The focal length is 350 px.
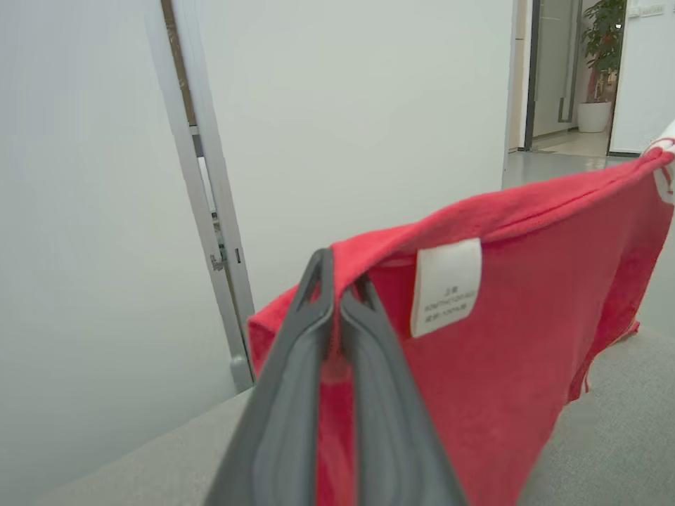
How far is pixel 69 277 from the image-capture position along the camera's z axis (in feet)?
1.880

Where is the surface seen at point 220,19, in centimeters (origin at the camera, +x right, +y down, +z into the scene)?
(-21.5, -43.3, 59.8)

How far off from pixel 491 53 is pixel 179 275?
3.600ft

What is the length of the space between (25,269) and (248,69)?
535 millimetres

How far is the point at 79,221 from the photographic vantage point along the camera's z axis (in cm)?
55.9

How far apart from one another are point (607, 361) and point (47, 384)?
0.962 meters

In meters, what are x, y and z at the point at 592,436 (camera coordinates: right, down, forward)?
(0.312, 0.224, 0.420)

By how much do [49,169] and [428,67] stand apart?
896 millimetres

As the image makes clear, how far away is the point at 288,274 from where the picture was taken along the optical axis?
840 mm

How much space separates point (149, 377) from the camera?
28.01 inches

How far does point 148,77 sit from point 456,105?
83.4 cm

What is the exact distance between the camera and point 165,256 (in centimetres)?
66.0

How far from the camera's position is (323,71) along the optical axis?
0.745 metres

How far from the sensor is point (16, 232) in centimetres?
51.0

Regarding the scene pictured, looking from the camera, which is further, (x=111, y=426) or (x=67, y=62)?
(x=111, y=426)

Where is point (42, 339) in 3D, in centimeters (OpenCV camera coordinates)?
(-52.4, 15.4, 57.5)

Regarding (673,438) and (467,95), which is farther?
(467,95)

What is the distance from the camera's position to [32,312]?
1.821ft

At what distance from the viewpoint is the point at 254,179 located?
725 millimetres

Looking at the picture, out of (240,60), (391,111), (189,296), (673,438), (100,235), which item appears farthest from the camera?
(391,111)

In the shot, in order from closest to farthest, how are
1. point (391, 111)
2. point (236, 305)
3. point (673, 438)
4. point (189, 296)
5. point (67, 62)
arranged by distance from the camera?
point (673, 438) < point (67, 62) < point (189, 296) < point (236, 305) < point (391, 111)

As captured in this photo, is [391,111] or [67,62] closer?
[67,62]

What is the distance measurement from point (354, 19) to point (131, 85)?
0.504m
